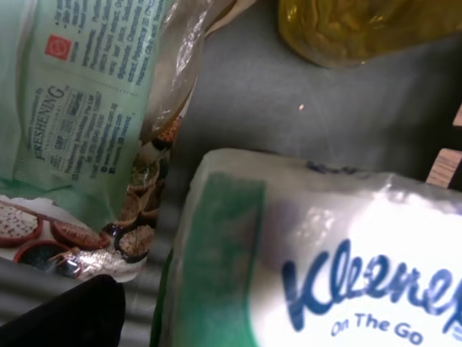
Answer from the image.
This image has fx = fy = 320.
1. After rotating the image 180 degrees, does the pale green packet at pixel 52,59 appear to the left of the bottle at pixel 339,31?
no
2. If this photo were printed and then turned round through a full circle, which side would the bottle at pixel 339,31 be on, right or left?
right
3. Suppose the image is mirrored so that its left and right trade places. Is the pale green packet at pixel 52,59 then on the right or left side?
right
